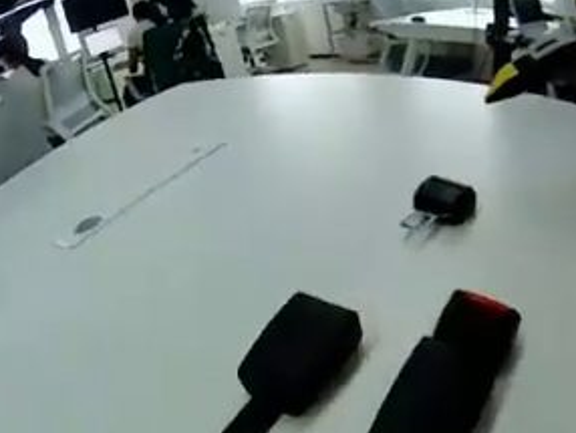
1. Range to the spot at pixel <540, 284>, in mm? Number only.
289
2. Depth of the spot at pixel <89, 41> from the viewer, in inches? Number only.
114.3
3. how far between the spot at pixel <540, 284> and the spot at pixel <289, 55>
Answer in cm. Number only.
432.8
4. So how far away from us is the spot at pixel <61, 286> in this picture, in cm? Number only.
40.0
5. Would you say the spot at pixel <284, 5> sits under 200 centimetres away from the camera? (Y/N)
N
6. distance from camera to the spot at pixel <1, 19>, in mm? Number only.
4030
